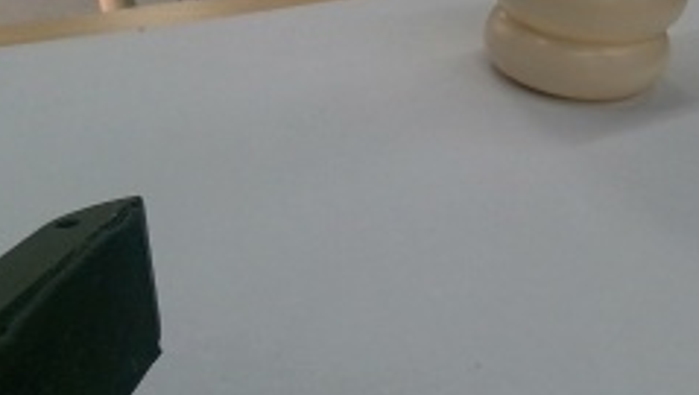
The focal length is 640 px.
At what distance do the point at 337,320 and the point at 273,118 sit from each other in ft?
0.457

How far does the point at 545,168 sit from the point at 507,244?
62mm

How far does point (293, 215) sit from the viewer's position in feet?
0.829

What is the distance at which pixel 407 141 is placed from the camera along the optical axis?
29.9 cm

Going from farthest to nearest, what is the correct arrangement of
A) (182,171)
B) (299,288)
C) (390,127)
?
(390,127) → (182,171) → (299,288)

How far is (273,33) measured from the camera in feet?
1.327

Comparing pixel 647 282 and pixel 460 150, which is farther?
pixel 460 150

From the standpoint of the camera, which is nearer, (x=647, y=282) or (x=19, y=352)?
(x=19, y=352)

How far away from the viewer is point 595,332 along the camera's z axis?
7.91 inches

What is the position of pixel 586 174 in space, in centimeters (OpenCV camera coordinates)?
(10.7, -1.1, 27.8)

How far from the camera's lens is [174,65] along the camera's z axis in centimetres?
36.4

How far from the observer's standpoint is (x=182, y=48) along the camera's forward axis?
384mm

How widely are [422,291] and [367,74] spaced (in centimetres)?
17.5

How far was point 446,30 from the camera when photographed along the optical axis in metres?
0.414

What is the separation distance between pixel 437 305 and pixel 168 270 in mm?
94

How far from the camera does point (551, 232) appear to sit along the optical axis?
0.244 m

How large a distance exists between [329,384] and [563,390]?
0.227 feet

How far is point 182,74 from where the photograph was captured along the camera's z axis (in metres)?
0.355

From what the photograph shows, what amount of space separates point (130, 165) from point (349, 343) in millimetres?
138

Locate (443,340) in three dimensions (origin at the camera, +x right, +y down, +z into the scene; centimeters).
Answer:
(3.0, 4.5, 19.8)

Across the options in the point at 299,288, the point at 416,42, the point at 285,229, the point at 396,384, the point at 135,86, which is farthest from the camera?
the point at 416,42

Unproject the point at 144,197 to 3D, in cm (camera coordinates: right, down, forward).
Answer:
(-8.1, 0.0, 26.2)

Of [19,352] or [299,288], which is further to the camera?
[299,288]
